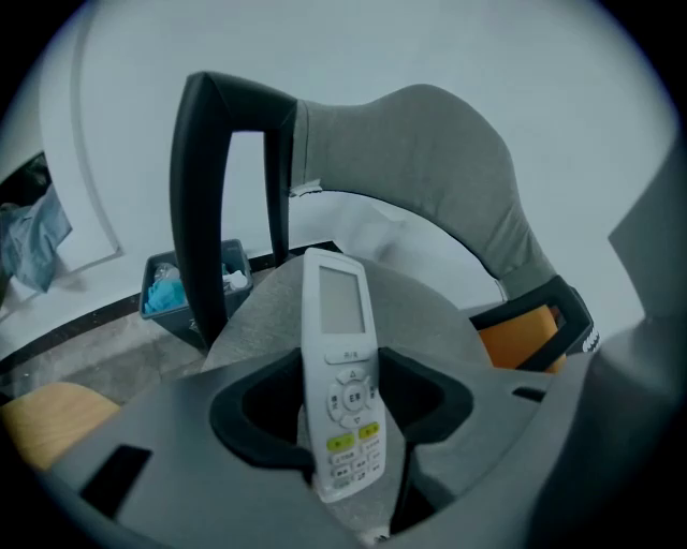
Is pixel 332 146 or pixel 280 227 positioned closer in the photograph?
pixel 332 146

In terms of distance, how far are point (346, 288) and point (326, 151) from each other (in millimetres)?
185

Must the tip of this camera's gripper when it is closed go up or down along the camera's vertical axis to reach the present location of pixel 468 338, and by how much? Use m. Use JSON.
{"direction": "down", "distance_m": 0.067}

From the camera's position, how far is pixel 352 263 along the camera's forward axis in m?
0.114

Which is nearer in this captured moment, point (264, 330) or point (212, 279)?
point (212, 279)

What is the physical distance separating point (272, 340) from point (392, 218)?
0.618m

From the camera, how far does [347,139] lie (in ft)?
0.611

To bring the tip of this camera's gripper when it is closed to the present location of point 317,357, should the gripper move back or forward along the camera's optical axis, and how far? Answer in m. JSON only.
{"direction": "back", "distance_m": 0.030}

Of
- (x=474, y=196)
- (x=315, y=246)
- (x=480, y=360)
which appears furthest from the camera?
(x=315, y=246)

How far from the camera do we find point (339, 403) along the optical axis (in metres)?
0.074

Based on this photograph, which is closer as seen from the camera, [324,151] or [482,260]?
[324,151]

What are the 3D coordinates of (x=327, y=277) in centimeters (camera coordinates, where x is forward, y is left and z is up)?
(10.3, 0.9, -0.3)

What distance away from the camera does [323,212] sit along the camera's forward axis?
703mm

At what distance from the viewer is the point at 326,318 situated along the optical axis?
92 millimetres

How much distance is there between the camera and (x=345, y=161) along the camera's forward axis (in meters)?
0.211

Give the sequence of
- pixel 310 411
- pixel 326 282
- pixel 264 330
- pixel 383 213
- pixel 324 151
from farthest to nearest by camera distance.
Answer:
pixel 383 213 → pixel 324 151 → pixel 264 330 → pixel 326 282 → pixel 310 411

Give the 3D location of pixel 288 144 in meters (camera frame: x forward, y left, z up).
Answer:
(0.135, 0.054, 0.130)

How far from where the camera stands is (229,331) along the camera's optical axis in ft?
0.445

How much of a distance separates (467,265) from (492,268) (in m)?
0.296

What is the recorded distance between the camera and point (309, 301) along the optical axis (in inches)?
3.64

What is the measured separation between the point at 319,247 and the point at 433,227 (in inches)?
21.39

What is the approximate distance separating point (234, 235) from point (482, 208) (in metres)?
0.690

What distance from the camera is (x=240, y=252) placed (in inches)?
15.22

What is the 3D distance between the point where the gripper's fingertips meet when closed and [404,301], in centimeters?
16.7

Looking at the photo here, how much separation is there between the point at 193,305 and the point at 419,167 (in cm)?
38.6

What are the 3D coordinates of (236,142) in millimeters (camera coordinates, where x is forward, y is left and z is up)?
(296, 261, 326)

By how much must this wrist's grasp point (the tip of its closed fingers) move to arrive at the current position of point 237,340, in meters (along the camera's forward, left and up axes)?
(0.021, 0.105, -0.011)
